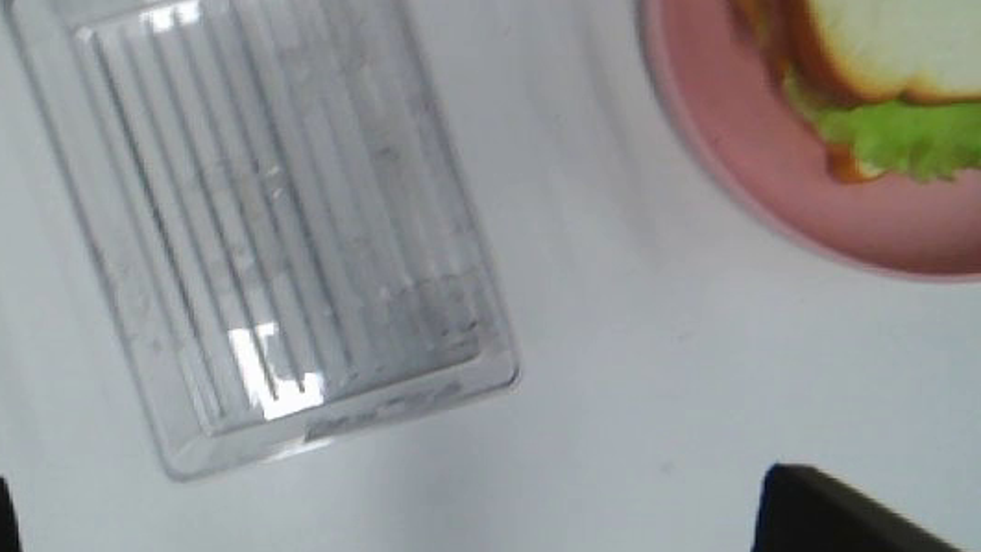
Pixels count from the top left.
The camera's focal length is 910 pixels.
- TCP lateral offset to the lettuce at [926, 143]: right by 203 mm
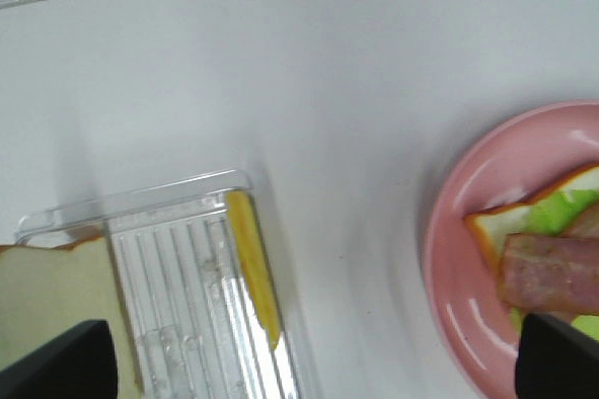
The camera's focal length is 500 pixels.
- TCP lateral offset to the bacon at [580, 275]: right by 154 mm
